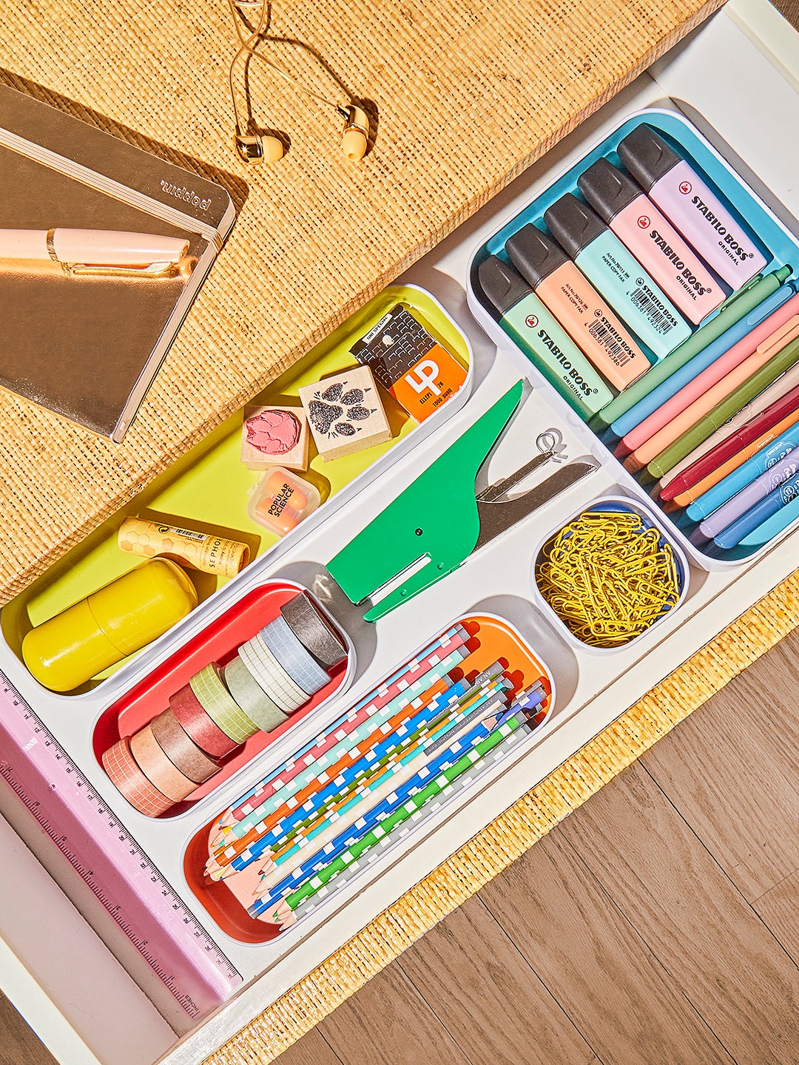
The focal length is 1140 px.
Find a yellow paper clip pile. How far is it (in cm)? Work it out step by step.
Position in the image: (608, 576)
Edge pixels: (541, 552), (677, 602)
Size in the image = sqrt((677 - 541)^2 + (602 - 552)^2) = 145 px
Physical size ≈ 8.0 cm
Depth = focal length * physical size / size in the image = 1140 * 8.0 / 145 = 62.9 cm
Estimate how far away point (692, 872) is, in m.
0.786
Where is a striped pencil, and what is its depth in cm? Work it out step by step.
Position in the image: (297, 817)
Edge pixels: (211, 876), (467, 704)
Size in the image = sqrt((467 - 211)^2 + (876 - 704)^2) = 308 px
Physical size ≈ 17.0 cm
Depth = focal length * physical size / size in the image = 1140 * 17.0 / 308 = 62.9 cm
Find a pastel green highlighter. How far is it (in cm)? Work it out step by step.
Position in the image: (616, 276)
Edge pixels: (556, 201), (675, 346)
Size in the image = sqrt((675 - 556)^2 + (346 - 201)^2) = 188 px
Physical size ≈ 10.2 cm
Depth = focal length * physical size / size in the image = 1140 * 10.2 / 188 = 61.9 cm
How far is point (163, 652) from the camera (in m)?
0.640
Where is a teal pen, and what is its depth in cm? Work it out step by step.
Position in the image: (692, 345)
Edge pixels: (592, 428), (789, 266)
Size in the image = sqrt((789 - 592)^2 + (428 - 266)^2) = 255 px
Physical size ≈ 14.1 cm
Depth = focal length * physical size / size in the image = 1140 * 14.1 / 255 = 63.0 cm
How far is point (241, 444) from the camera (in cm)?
65.0
